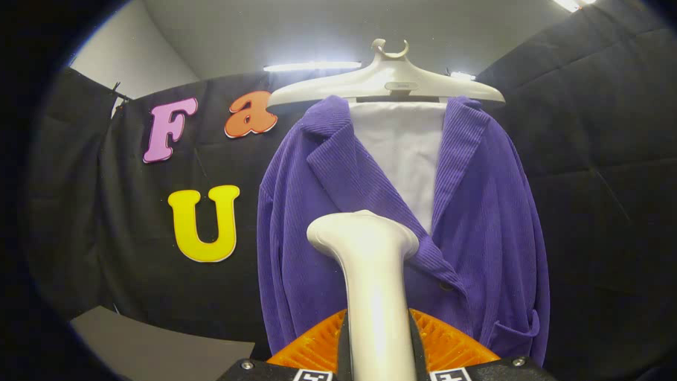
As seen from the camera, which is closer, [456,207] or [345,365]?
[345,365]

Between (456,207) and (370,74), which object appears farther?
(370,74)

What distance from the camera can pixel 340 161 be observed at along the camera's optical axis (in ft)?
0.865

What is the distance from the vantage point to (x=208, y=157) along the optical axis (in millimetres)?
901

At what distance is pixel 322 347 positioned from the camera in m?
0.083

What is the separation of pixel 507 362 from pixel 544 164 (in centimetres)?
81.7

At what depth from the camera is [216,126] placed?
3.047ft

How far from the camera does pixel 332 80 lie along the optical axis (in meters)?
0.346

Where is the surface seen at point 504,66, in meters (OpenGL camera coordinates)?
(0.630, 0.602, -0.694)

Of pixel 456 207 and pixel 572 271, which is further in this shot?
pixel 572 271

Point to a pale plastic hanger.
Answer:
(385, 80)

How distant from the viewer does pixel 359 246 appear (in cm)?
15.4

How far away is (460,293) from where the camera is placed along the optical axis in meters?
0.229

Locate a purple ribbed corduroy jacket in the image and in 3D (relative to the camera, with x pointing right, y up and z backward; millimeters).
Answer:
(486, 225), at (178, -48, -255)

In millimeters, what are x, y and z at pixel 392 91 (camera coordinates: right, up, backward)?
(73, 167, -324)

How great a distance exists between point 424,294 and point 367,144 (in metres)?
0.218

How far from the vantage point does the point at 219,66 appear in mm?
2370

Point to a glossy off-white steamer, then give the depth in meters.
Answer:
(374, 315), 0.104 meters

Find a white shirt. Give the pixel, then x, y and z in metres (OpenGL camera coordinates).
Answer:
[404,143], at (0.082, 0.069, -0.298)

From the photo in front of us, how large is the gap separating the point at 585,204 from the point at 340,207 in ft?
2.260

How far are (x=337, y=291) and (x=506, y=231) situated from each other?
0.227 metres
